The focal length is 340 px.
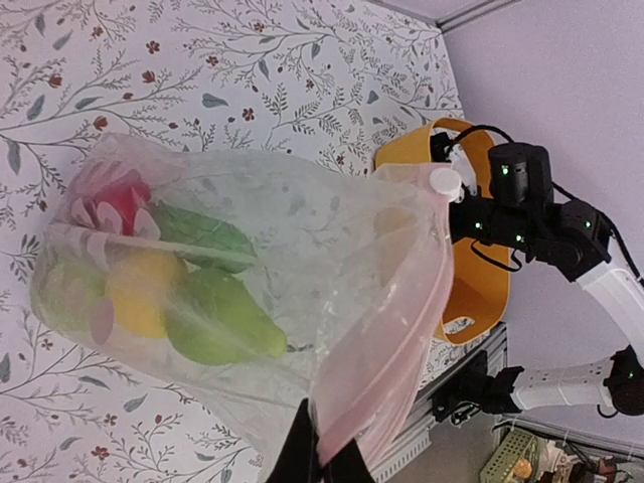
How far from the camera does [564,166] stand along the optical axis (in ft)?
1.824

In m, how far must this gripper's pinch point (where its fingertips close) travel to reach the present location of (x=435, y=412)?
0.606

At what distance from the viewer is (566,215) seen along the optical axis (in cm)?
31.3

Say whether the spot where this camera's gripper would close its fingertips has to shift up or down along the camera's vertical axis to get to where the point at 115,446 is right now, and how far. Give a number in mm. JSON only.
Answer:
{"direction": "down", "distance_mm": 176}

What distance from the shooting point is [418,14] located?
0.595 metres

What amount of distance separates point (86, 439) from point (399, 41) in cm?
75.6

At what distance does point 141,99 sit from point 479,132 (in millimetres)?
480

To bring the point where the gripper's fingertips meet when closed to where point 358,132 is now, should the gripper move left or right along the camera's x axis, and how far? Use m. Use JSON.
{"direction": "right", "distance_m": 0.058}

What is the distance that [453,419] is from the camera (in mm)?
616

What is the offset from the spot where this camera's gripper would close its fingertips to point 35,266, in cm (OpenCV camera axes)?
(-27.1, -2.4, 15.7)

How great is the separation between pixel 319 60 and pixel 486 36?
0.447 meters

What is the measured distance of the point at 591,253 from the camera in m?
0.286

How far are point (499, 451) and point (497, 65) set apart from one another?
99.3 centimetres

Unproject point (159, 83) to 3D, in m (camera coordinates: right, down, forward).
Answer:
(-0.175, -0.169, 0.324)

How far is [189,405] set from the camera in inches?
13.14

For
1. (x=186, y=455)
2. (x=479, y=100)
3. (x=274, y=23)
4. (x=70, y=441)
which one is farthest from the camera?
(x=479, y=100)

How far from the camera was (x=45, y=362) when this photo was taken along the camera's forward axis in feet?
0.820

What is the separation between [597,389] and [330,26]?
0.673m

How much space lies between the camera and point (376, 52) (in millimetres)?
515

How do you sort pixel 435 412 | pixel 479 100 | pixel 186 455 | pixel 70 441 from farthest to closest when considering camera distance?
pixel 479 100 → pixel 435 412 → pixel 186 455 → pixel 70 441

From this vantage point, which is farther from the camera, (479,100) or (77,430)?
(479,100)

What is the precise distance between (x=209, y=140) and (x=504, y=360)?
0.832 metres

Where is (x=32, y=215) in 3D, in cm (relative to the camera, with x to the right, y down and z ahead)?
(-27.6, -2.0, 25.1)

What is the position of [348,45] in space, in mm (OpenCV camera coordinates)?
(47, -299, 479)

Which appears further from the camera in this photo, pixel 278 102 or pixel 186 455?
pixel 278 102

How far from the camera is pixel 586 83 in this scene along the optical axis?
1.545ft

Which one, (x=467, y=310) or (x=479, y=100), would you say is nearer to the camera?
(x=467, y=310)
